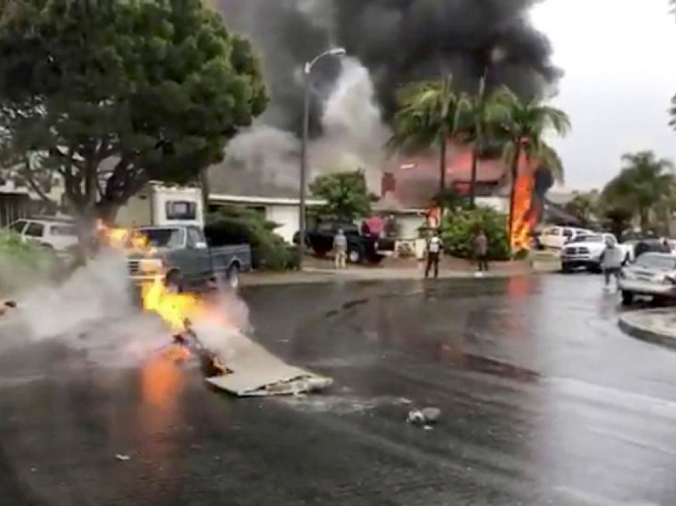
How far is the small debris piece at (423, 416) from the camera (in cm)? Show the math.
Endpoints: (407, 415), (440, 415)
Physical span ≈ 28.9 cm
Apparent span = 440 − 407 = 33 px
Focal length ≈ 1050 px
Depth = focal length × physical span / apparent span = 1050 × 28.9 / 33 = 919.5 cm
